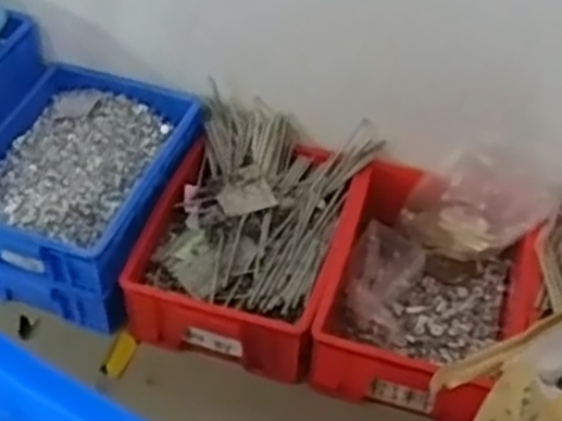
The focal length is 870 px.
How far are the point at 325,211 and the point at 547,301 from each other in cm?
39.7

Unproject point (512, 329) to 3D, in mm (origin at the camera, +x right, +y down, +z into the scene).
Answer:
(397, 204, 1498)

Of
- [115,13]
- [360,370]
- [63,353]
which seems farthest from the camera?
[115,13]

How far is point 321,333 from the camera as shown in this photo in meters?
1.283

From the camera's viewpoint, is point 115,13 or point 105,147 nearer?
point 105,147

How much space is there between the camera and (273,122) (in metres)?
1.617

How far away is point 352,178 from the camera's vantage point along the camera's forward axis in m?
1.533

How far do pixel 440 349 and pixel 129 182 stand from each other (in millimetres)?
601

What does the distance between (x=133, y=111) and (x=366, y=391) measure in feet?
2.270

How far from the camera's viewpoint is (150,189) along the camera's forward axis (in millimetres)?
1519

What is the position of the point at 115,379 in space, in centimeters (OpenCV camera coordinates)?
(-26.4, 26.9, 137.2)

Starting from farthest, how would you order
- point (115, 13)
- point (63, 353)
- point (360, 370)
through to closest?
1. point (115, 13)
2. point (63, 353)
3. point (360, 370)

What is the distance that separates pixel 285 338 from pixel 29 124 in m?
0.671

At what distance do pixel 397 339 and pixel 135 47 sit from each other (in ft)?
2.685

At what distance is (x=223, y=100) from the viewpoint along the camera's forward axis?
166.8 centimetres

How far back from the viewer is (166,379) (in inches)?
54.04

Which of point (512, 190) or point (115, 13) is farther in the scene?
point (115, 13)

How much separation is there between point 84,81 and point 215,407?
2.403ft

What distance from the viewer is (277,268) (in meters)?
1.396

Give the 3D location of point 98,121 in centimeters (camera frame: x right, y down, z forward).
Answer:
(-34.0, -16.6, 160.5)

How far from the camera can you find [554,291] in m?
1.370

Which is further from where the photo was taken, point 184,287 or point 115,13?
point 115,13

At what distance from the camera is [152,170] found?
154.5cm
